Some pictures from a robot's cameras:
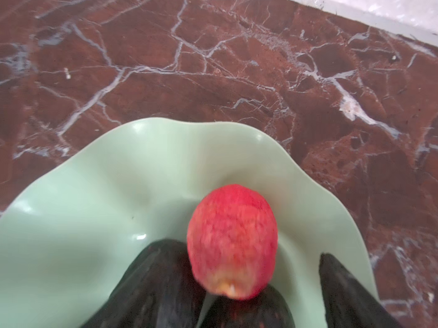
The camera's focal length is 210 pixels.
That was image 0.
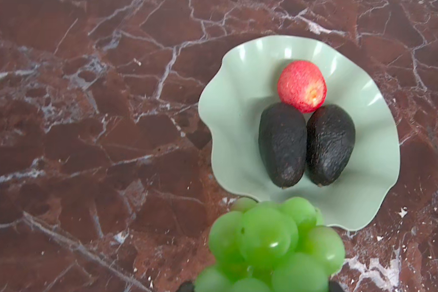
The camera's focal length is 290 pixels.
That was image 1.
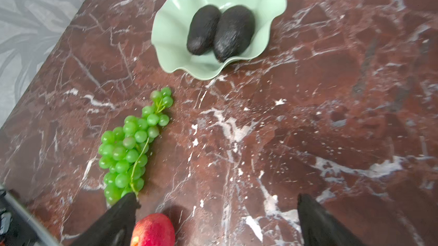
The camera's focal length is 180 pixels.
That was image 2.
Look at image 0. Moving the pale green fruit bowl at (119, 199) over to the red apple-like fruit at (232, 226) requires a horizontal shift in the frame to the right.
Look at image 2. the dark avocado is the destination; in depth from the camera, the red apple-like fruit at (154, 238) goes farther
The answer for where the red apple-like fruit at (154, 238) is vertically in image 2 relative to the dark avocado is down.
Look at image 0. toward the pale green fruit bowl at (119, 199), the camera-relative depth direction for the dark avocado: farther
